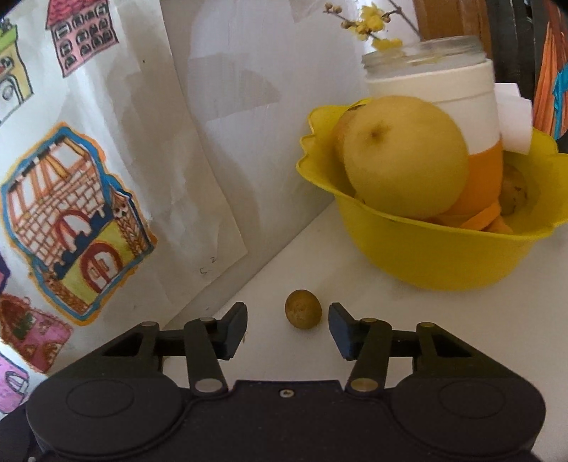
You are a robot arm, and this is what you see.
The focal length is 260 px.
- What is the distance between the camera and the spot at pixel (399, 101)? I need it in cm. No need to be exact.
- 8 cm
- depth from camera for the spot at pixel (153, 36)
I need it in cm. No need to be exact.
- 10 cm
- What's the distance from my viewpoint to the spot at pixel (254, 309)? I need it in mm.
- 205 mm
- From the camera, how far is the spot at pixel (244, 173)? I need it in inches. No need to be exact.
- 7 in
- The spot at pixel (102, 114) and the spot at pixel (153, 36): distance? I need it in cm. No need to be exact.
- 5 cm
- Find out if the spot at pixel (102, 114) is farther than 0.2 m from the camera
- no
